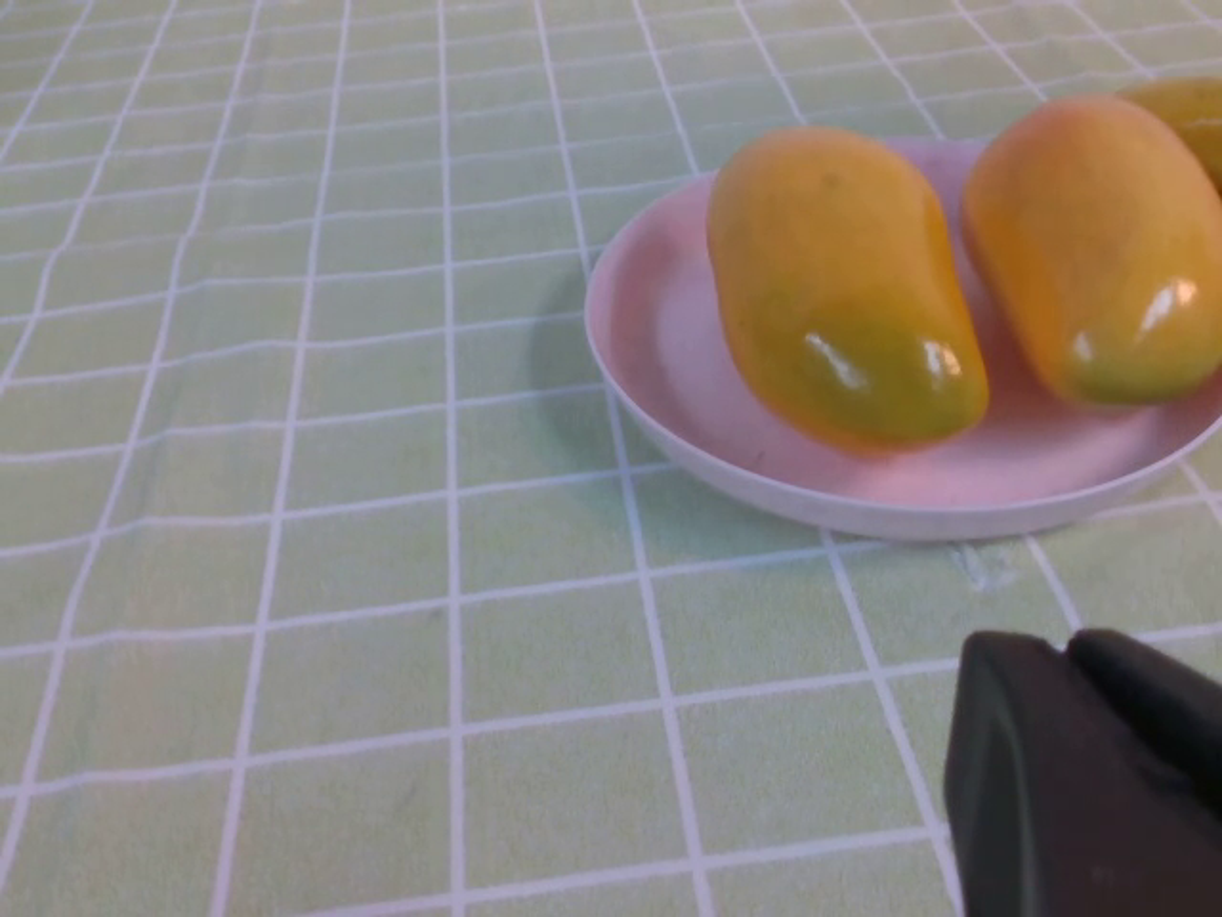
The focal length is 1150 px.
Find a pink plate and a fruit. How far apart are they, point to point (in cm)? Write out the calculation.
Pink plate: at (1041, 467), depth ≈ 30.7 cm
Fruit: at (846, 323), depth ≈ 28.0 cm
Offset in the image plane ≈ 6.7 cm
Depth offset = 30.7 − 28.0 = 2.7 cm
Distance = √(offset in the image plane² + depth offset²) = √(6.7² + 2.7²) = 7.2 cm
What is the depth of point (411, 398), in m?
0.36
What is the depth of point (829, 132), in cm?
33.3
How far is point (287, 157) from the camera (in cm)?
48.9
